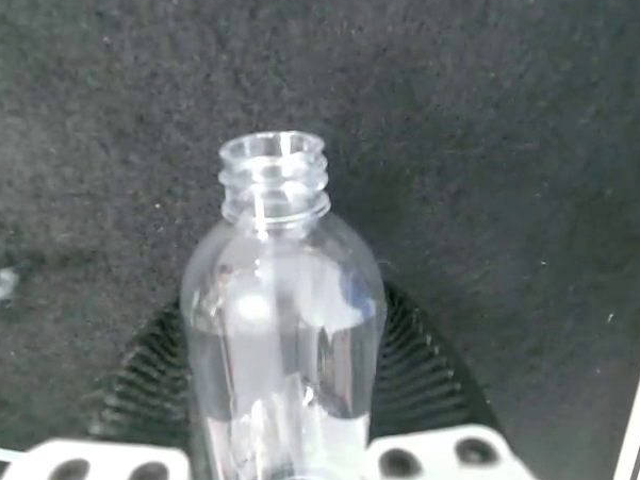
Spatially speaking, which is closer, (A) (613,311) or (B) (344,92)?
(B) (344,92)

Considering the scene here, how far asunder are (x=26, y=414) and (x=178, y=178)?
0.099 meters

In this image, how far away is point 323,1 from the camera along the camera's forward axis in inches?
4.25

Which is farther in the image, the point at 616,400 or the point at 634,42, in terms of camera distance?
the point at 616,400

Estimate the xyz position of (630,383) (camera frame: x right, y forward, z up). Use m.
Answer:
(0.100, 0.158, -0.046)

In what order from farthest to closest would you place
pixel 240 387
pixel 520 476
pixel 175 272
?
pixel 175 272 > pixel 240 387 > pixel 520 476

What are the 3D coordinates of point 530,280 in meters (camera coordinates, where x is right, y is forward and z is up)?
(0.060, 0.140, -0.012)

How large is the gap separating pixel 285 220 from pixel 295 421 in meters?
0.047

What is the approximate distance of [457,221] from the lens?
0.433 ft

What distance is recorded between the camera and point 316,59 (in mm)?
113

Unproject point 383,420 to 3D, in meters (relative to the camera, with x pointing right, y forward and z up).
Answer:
(0.011, 0.085, -0.032)

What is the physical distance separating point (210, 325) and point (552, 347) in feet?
0.349

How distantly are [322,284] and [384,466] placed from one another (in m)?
0.043

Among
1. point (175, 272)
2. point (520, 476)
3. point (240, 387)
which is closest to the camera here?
point (520, 476)

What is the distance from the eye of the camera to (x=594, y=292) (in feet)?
0.469

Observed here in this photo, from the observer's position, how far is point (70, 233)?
0.428 feet

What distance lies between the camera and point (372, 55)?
113mm

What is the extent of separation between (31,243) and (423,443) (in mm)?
113

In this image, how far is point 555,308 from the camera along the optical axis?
14.5 centimetres

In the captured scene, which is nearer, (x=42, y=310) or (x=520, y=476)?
(x=520, y=476)

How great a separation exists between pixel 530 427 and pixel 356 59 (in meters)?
0.133

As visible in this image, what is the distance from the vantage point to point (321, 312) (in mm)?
109

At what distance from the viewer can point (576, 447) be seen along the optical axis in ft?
0.557
